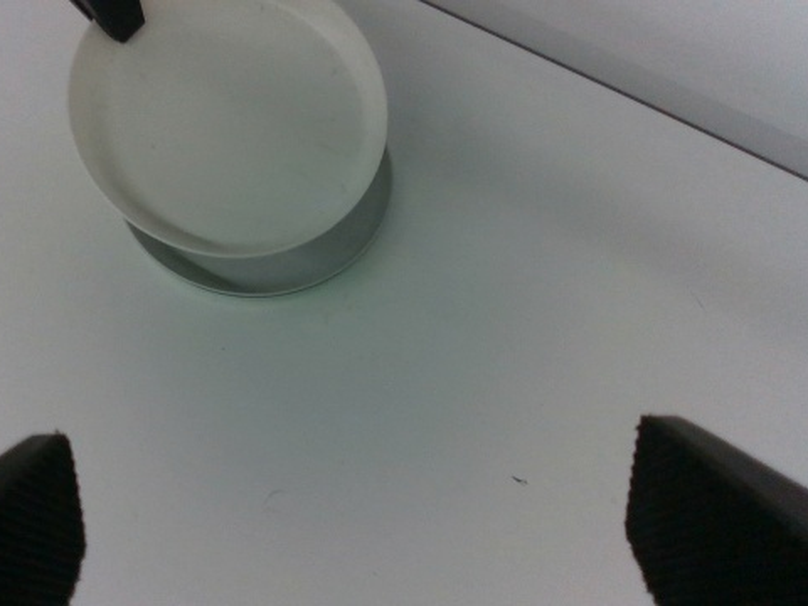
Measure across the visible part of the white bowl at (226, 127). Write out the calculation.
Physical size ≈ 17.9 cm
Edge pixels: (73, 130), (384, 130)
Size in the image = 384 - 73 = 311 px
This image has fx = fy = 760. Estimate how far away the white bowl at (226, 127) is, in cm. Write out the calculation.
Depth = focal length × physical size / size in the image = 760 × 17.9 / 311 = 43.7 cm
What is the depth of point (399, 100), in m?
0.557
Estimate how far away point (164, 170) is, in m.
0.449
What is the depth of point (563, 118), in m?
0.559
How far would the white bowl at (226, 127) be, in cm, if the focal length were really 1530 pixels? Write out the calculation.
Depth = focal length × physical size / size in the image = 1530 × 17.9 / 311 = 88.1 cm
